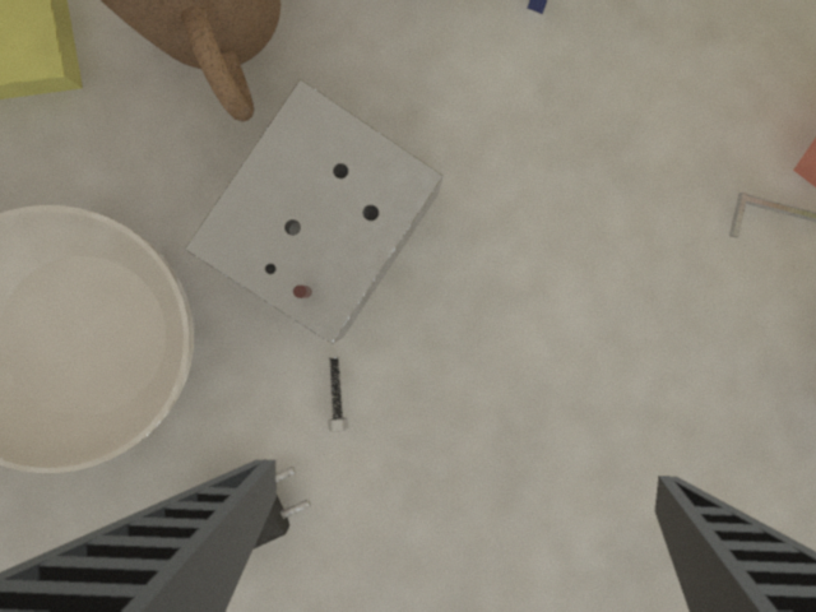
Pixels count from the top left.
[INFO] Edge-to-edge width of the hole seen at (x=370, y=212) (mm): 8 millimetres
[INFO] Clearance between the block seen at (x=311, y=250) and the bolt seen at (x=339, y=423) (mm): 10 millimetres
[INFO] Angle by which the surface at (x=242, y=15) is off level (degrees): 88°
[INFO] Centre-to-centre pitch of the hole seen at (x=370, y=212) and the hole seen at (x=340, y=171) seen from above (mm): 23 millimetres
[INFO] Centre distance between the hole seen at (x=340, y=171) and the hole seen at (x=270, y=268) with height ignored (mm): 55 millimetres
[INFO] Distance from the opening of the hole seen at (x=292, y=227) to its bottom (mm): 14 millimetres
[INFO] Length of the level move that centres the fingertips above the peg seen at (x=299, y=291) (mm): 66 millimetres
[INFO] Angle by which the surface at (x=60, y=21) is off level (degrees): 89°
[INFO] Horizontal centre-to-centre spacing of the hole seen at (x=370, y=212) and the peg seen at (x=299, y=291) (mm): 47 millimetres
